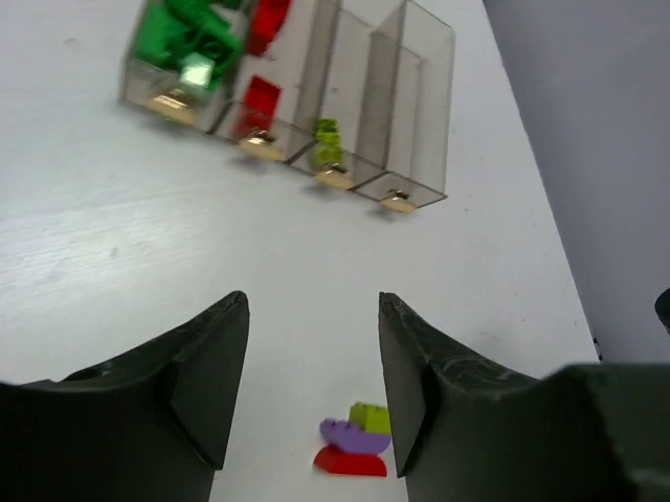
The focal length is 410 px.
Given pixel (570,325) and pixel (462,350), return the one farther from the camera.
pixel (570,325)
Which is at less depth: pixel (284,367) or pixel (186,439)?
pixel (186,439)
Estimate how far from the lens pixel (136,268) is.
0.333m
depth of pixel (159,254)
0.344m
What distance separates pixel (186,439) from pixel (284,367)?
0.304m
